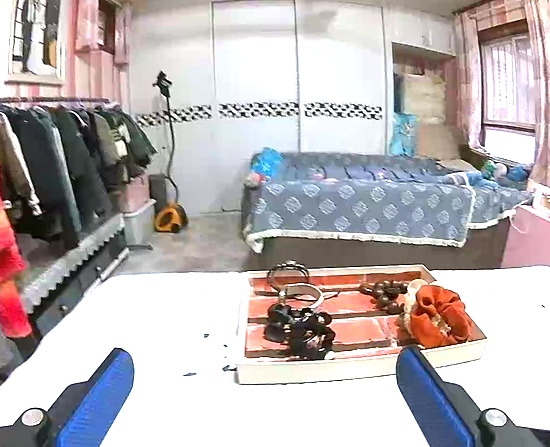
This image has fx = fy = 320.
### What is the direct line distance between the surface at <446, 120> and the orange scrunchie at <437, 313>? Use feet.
13.1

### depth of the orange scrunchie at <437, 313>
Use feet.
1.2

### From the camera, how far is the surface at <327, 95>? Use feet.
11.2

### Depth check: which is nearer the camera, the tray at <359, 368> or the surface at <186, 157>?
tray at <359, 368>

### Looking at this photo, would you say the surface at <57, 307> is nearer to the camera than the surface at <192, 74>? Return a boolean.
True

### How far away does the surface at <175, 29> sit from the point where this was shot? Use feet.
10.1

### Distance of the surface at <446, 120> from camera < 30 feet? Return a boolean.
True

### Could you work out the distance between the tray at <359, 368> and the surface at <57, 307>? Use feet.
5.9

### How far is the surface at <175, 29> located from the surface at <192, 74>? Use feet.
2.0

